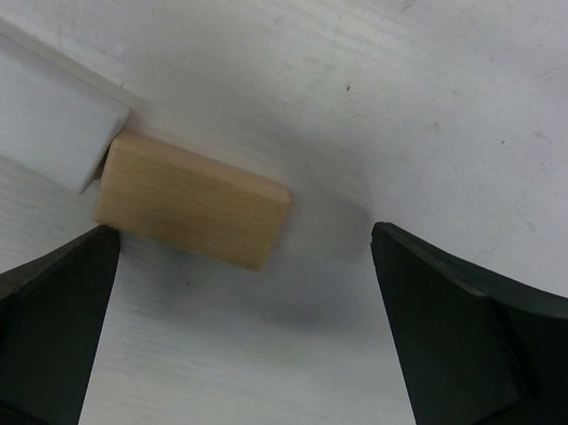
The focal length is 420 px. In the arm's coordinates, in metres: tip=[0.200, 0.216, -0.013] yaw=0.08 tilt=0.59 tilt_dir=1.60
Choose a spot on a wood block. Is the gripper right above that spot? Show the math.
Wood block: pixel (190, 200)
Going straight down, the gripper lands at: (248, 224)
Offset right in the picture ≈ -0.018 m
Offset up in the picture ≈ 0.014 m
Picture right, in the arm's axes = (cos(yaw), sin(yaw)) = (cos(0.08), sin(0.08)) = (0.997, 0.080)
Picture up, in the arm's axes = (-sin(yaw), cos(yaw)) = (-0.080, 0.997)
Move = offset right × picture right + offset up × picture up = -0.018 × (0.997, 0.080) + 0.014 × (-0.080, 0.997) = (-0.019, 0.013) m
Goal = tip + move = (0.200, 0.216) + (-0.019, 0.013) = (0.181, 0.229) m
Distance to move = √((-0.019)² + 0.013²) = 0.023 m
Lined up (within 0.02 m)? 0.023 ≥ 0.02, so no
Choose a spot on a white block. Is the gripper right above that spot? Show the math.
White block: pixel (18, 115)
Going straight down, the gripper lands at: (248, 224)
Offset right in the picture ≈ -0.067 m
Offset up in the picture ≈ 0.041 m
Picture right, in the arm's axes = (cos(yaw), sin(yaw)) = (cos(0.08), sin(0.08)) = (0.997, 0.080)
Picture up, in the arm's axes = (-sin(yaw), cos(yaw)) = (-0.080, 0.997)
Move = offset right × picture right + offset up × picture up = -0.067 × (0.997, 0.080) + 0.041 × (-0.080, 0.997) = (-0.070, 0.036) m
Goal = tip + move = (0.200, 0.216) + (-0.070, 0.036) = (0.130, 0.252) m
Distance to move = √((-0.070)² + 0.036²) = 0.079 m
Lined up (within 0.02 m)? 0.079 ≥ 0.02, so no
